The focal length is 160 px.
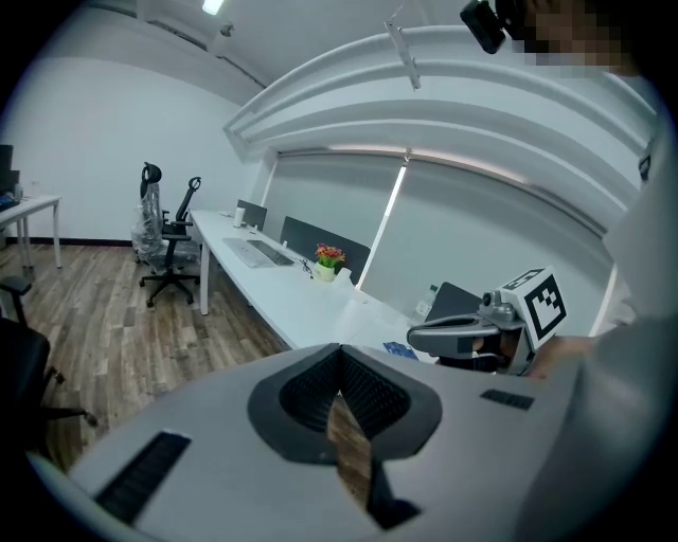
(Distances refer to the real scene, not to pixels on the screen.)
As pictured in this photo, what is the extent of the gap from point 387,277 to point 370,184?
746 mm

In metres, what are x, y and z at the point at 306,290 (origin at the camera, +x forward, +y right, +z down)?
(0.690, -0.140, 0.098)

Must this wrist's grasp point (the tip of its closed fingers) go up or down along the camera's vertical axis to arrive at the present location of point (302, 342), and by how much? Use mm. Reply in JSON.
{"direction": "down", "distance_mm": 141}

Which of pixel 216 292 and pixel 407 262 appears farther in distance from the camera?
pixel 216 292

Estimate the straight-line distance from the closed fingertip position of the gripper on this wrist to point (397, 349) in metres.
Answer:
0.46

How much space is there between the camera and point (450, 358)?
157 mm

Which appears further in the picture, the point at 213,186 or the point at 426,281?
the point at 213,186

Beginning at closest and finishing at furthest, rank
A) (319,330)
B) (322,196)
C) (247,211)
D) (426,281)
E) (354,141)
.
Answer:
(319,330) → (426,281) → (354,141) → (322,196) → (247,211)

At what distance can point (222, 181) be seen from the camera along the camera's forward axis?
199.3 cm

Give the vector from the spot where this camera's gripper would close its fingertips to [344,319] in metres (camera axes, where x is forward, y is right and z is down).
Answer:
(0.464, 0.015, 0.135)

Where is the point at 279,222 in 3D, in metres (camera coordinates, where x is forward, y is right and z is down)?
(1.816, -0.713, -0.546)

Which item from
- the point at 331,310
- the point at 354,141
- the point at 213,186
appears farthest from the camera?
the point at 213,186

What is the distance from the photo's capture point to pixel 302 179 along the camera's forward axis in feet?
5.28

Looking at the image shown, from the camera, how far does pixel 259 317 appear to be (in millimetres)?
1451

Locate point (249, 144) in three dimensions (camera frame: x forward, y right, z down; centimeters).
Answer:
(202.8, -145.6, -203.0)

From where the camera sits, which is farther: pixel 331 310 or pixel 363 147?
pixel 363 147

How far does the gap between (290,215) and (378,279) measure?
1197 millimetres

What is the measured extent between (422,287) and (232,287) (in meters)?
1.97

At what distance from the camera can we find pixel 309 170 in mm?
1546

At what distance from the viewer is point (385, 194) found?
1117 mm

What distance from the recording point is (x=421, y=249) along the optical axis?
3.247 ft

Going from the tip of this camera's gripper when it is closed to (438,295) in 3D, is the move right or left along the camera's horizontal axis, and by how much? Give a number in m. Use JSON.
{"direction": "right", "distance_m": 0.462}

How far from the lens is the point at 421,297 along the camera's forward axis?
3.245ft

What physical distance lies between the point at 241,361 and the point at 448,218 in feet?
5.58

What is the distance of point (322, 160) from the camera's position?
1.45 metres

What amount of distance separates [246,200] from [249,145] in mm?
1100

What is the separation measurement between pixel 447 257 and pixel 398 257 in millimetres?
321
